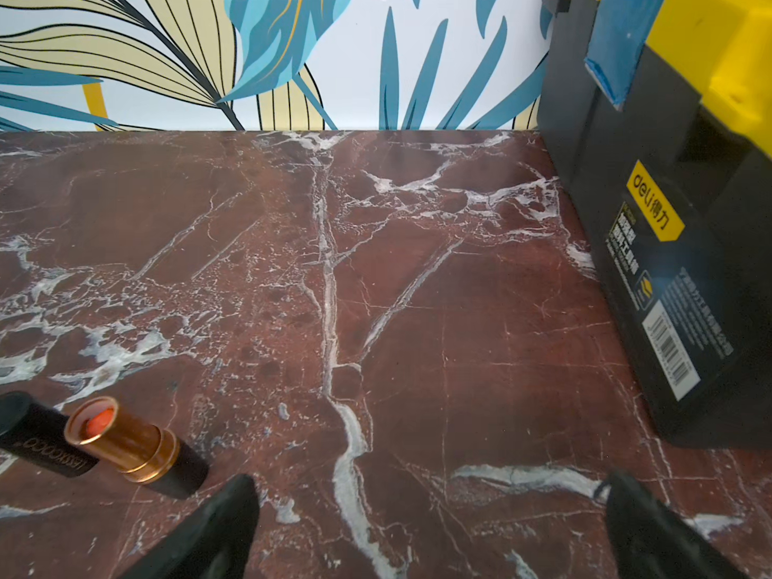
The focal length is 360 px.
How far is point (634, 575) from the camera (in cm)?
8.3
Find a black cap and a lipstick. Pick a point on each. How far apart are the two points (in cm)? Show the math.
Black cap: at (19, 426), depth ≈ 14.5 cm
Lipstick: at (153, 458), depth ≈ 14.3 cm
Offset across the image ≈ 5.7 cm
Depth offset = 14.5 − 14.3 = 0.2 cm
Distance = √(offset across the image² + depth offset²) = √(5.7² + 0.2²) = 5.7 cm
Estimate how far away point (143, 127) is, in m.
0.42
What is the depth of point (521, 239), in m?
0.28
